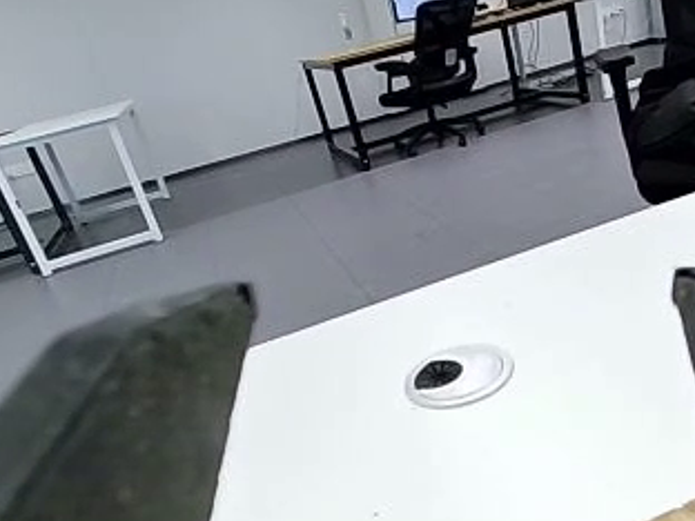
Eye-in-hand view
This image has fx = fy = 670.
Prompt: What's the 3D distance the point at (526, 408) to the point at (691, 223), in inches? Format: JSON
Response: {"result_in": 10.1}

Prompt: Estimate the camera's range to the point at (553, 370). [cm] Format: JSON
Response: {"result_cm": 36.2}

